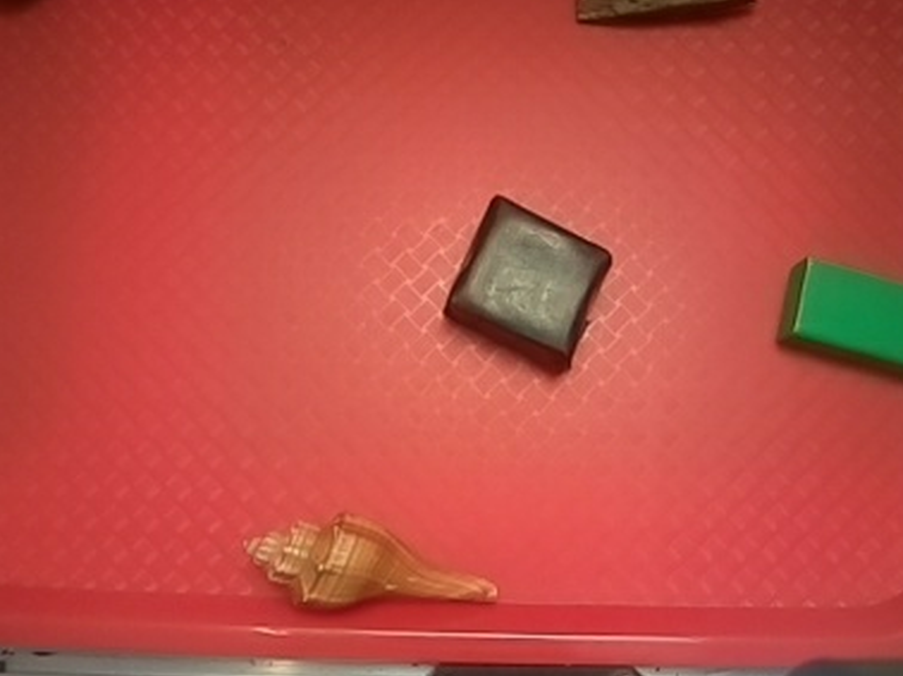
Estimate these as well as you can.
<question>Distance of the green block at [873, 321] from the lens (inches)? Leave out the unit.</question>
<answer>10.7</answer>
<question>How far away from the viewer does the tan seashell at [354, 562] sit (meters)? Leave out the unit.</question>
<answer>0.260</answer>
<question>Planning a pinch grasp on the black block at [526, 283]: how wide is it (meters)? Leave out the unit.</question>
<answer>0.045</answer>
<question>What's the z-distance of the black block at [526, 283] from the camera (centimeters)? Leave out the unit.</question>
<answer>27.0</answer>
